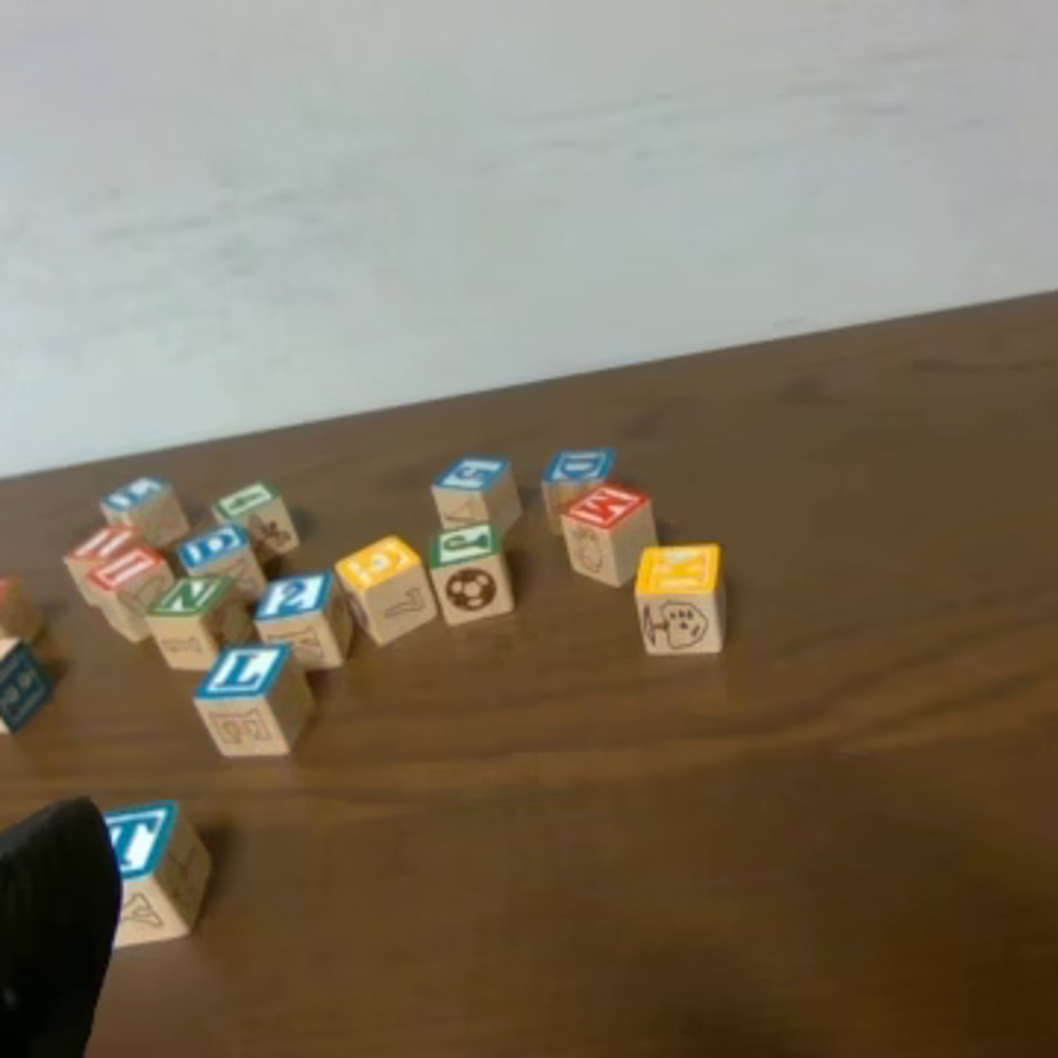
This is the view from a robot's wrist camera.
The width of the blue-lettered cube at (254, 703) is 44 mm.
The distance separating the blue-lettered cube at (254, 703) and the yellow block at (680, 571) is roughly 165 mm.
